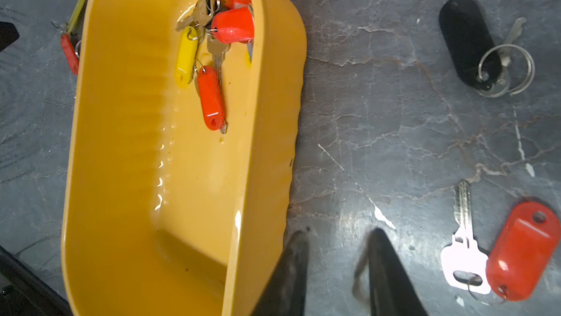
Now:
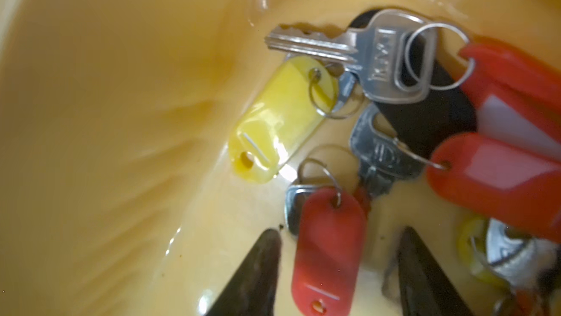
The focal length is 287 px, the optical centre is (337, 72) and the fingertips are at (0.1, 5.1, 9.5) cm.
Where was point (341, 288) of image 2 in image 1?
[218, 108]
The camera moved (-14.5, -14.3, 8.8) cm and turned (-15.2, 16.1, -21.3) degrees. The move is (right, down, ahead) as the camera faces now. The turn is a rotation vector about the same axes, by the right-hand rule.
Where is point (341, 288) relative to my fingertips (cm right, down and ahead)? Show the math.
Same point in image 1: (218, 108)
Lens distortion: small
Without the rotation = (218, 108) rotated by (15.2, -16.1, 21.3) degrees = (114, -41)
Parallax in y = -41 − 288 = -329 px
Pixels from centre = -41 − 72 = -113 px
Depth = (focal length × move down − pixels from centre × move ahead) / parallax = (287 × (-14.3) − (-113) × 8.8) / (-329) = (-4104.1 − (-994.4)) / (-329) = -3109.7 / (-329) = 9.5 cm
Right of the camera ≈ 0.1 cm
Down from the camera ≈ 6.6 cm
Offset = (right, down, depth) − fingertips = (0.1, 6.6, 9.5) − (0.1, 5.1, 9.5) = (0.0, 1.5, 0.0) cm
Would the fingertips close on that exact spot? maybe
